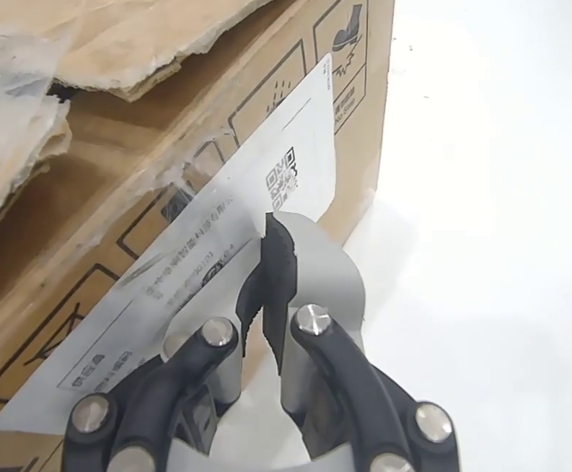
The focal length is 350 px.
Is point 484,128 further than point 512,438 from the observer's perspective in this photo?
Yes

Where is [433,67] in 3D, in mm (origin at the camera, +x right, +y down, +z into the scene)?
(127, -145, 298)

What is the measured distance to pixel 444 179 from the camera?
0.803 feet

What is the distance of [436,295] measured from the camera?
208 millimetres

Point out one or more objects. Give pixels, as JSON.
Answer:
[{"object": "white printed label", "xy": [224, 211]}]

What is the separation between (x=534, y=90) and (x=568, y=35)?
8.2 cm

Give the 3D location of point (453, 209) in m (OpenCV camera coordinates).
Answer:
(0.111, -0.017, 0.233)

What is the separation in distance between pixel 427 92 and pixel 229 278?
0.852 ft

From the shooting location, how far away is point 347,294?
0.319 feet

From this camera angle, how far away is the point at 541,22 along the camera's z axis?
0.30 m

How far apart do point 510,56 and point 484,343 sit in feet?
0.81

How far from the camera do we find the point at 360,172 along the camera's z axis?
7.86 inches

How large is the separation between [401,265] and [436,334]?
4.5cm

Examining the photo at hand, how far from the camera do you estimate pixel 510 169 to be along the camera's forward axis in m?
0.24

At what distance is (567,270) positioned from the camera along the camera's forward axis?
20.2 cm

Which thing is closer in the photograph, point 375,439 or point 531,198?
point 375,439

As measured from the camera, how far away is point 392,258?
0.22 m

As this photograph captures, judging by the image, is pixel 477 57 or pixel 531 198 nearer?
pixel 531 198
